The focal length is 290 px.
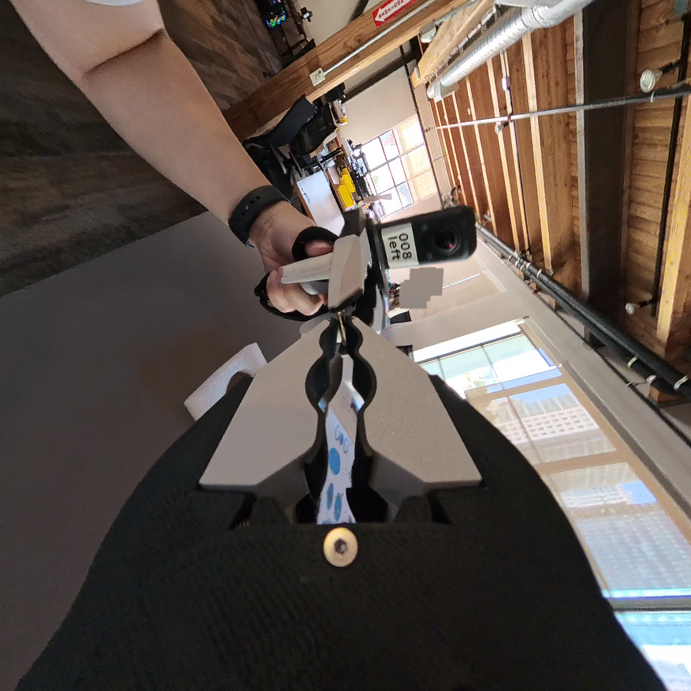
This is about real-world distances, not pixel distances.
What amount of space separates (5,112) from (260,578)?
77.48 inches

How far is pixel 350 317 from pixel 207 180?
0.238m

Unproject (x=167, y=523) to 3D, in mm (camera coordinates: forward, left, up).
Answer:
(57, 35, -35)

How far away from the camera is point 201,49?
2.857 metres

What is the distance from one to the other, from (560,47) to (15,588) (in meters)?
4.902

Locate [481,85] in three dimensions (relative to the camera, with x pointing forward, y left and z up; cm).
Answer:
(473.3, -222.4, 424.0)

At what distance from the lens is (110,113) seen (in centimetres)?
25.3

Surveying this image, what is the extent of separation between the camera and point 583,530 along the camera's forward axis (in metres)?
2.779

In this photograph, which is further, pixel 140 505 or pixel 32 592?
pixel 32 592

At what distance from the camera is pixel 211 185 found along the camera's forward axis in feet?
0.893

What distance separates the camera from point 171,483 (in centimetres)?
6.4

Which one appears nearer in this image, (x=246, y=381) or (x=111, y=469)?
(x=246, y=381)

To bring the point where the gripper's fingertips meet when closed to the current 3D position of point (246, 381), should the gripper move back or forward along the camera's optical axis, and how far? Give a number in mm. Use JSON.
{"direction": "back", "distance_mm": 60}

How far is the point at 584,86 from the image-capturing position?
8.051 ft

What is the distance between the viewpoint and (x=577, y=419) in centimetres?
353.6

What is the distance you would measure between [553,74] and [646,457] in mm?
4055

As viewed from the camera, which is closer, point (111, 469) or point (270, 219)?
point (111, 469)

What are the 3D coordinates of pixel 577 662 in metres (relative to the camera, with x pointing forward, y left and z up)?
(0.039, -0.031, -0.042)

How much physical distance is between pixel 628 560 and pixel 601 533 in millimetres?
228

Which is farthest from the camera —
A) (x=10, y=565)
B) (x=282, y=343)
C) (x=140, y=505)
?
(x=282, y=343)

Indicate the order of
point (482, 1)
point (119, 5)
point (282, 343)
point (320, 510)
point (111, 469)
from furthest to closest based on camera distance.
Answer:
point (482, 1) → point (282, 343) → point (320, 510) → point (119, 5) → point (111, 469)

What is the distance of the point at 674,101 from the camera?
7.030 feet

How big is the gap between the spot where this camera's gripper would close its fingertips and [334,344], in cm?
2.7

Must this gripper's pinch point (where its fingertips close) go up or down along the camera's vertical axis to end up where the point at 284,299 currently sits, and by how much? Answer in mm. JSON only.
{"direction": "up", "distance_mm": 26}

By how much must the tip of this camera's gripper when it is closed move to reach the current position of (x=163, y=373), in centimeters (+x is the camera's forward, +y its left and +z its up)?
(8.2, 14.6, -3.6)

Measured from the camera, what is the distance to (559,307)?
180.56 inches

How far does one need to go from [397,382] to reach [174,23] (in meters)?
4.011
